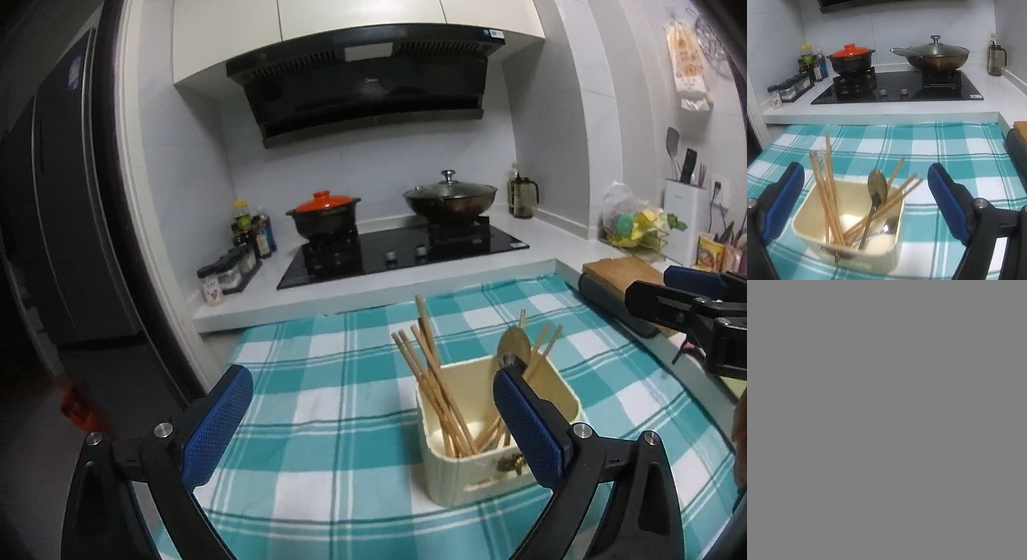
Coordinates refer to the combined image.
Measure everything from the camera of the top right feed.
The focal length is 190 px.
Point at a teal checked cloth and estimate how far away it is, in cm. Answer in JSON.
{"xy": [945, 145], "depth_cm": 53.7}
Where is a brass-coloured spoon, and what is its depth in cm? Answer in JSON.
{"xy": [876, 189], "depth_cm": 25.7}
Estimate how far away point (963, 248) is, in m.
0.25
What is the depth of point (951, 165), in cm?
46.0
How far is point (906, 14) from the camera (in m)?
1.00
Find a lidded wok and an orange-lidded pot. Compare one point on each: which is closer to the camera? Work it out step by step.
Lidded wok: pixel (936, 56), depth ≈ 69.8 cm
Orange-lidded pot: pixel (851, 59), depth ≈ 86.3 cm
Compare the depths: 69.8 < 86.3
Closer: lidded wok
